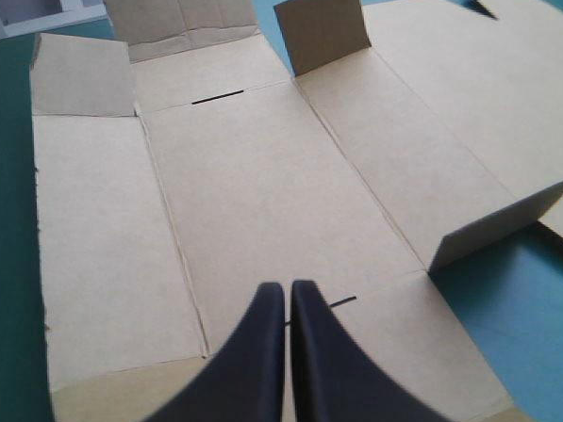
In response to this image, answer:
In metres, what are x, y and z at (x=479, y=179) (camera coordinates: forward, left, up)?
(0.426, -0.180, 0.029)

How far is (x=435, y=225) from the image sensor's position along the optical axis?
15.61 inches

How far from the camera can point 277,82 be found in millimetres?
525

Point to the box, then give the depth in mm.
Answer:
(269, 177), 436 mm

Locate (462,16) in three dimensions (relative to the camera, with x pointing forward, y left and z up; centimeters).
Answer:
(59.7, -23.4, 25.2)

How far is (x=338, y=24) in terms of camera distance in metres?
0.52

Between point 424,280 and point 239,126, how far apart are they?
240mm

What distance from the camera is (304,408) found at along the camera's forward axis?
0.08 meters

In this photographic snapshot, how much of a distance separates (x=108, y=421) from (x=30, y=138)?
1.050 feet

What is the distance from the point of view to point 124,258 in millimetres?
375

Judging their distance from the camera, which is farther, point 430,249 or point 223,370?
point 430,249

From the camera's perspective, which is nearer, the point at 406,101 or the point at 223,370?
the point at 223,370

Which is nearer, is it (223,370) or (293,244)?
(223,370)

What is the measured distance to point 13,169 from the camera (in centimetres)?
45.5

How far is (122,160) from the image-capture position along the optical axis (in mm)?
448

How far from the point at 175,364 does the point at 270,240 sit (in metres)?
0.12

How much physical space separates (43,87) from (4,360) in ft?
0.86

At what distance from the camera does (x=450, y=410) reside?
0.31m
